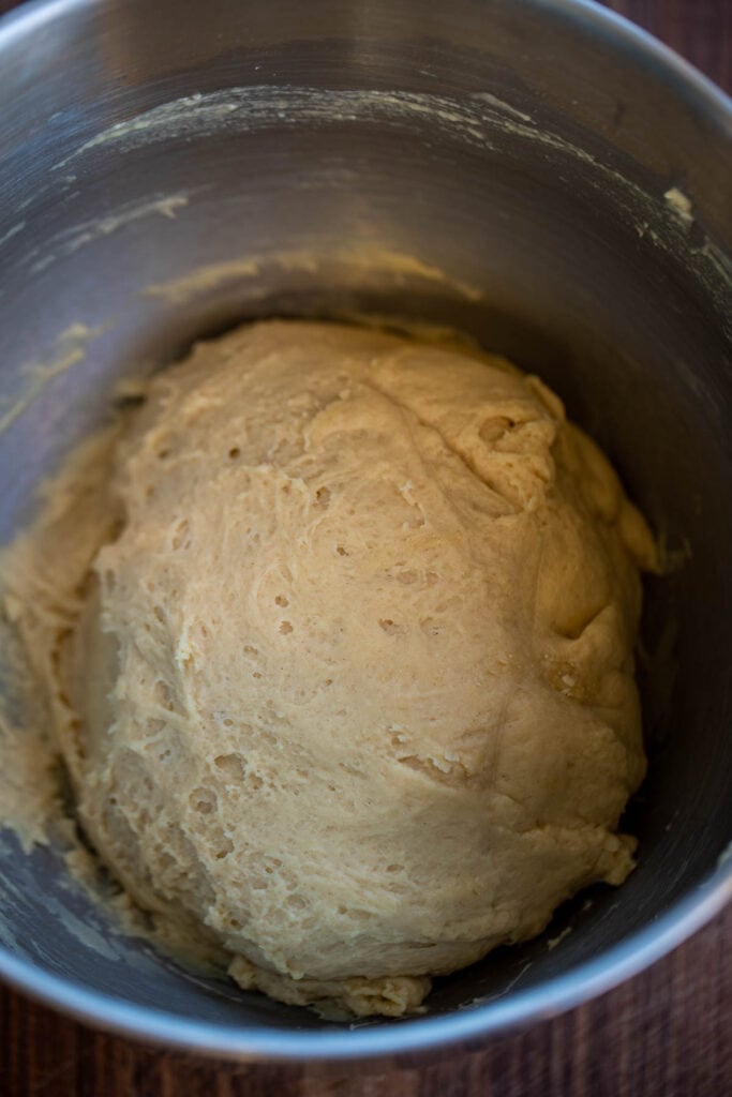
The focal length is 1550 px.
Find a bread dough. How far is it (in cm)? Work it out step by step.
Location: (357, 661)
Endpoints: (352, 327), (362, 1012)
Size in the image = √((362 − 352)² + (1012 − 327)²) = 685 px
Physical size ≈ 17.0 cm
Distance = focal length × physical size ÷ size in the image = 1550 × 17.0 ÷ 685 = 38.5 cm
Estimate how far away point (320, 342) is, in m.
0.43
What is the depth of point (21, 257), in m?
0.39
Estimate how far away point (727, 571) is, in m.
0.38
